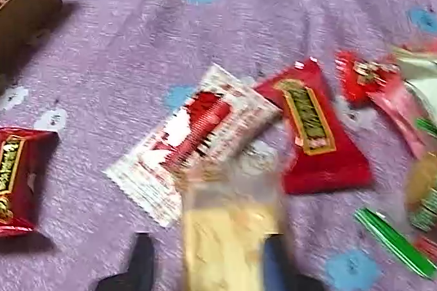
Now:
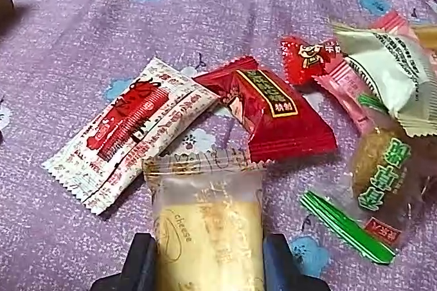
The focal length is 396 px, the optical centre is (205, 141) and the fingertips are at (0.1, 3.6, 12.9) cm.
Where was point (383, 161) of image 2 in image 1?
[435, 184]
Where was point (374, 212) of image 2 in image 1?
[424, 231]
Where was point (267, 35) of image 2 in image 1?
[323, 47]
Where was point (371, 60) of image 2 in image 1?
[429, 87]
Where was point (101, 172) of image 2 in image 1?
[167, 184]
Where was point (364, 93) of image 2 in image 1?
[419, 117]
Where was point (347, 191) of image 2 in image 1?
[399, 209]
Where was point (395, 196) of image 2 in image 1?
out of view
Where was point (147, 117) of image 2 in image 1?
[210, 130]
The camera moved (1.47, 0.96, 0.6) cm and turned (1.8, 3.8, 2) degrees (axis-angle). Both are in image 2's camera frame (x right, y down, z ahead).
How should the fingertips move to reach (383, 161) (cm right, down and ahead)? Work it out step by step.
Match in image 1: (435, 184)
Lens distortion: too large to triangulate
Estimated depth ~ 11.5 cm
Right of the camera ~ 5.6 cm
Down from the camera ~ 0.6 cm
Offset = (right, down, depth) - fingertips = (5.6, 0.6, 11.5) - (0.1, 3.6, 12.9) = (5.5, -3.0, -1.4) cm
Between the fingers? no
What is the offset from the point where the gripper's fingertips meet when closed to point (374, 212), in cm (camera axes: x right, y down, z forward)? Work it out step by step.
Match in image 1: (424, 231)
Lens distortion: too large to triangulate
Estimated depth ~ 12.1 cm
Right of the camera ~ 5.6 cm
Down from the camera ~ 2.4 cm
Offset = (right, down, depth) - fingertips = (5.6, 2.4, 12.1) - (0.1, 3.6, 12.9) = (5.5, -1.2, -0.8) cm
Between the fingers? no
